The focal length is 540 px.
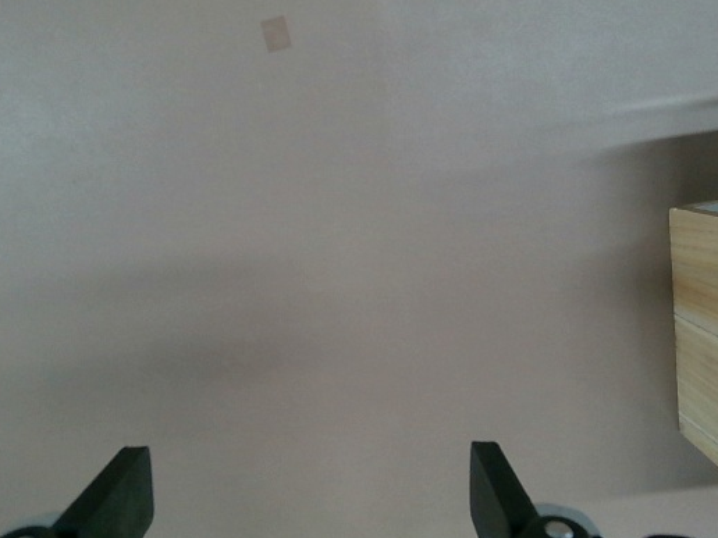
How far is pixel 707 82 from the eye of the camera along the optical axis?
1.726 feet

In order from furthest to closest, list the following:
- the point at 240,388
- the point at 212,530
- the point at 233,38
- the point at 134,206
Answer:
the point at 212,530 > the point at 240,388 > the point at 134,206 > the point at 233,38

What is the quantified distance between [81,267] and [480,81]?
450mm

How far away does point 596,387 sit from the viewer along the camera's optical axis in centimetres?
59.6

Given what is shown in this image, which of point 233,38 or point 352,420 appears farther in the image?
point 352,420

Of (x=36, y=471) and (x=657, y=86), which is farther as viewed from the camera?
(x=36, y=471)

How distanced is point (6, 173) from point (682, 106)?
682mm

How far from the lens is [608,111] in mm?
531

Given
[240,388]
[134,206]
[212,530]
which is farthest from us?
[212,530]

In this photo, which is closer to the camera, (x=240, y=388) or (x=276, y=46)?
(x=276, y=46)

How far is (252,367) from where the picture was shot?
0.585 m

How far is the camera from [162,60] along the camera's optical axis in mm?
512

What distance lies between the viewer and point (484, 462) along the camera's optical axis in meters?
0.139

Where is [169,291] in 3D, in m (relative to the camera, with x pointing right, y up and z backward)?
(-0.200, -0.023, -0.564)

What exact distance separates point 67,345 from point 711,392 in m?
0.663

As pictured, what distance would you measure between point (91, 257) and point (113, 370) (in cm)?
12.6

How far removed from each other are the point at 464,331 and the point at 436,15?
319mm

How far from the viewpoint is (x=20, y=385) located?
1.921 ft

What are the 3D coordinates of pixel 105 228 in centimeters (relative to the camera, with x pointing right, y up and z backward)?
(-26.2, 4.2, -54.8)

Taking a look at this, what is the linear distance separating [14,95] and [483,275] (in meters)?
0.505

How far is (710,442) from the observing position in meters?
0.549

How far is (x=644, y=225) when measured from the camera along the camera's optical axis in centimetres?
55.7

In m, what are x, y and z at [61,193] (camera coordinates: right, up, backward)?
(-0.303, 0.077, -0.539)
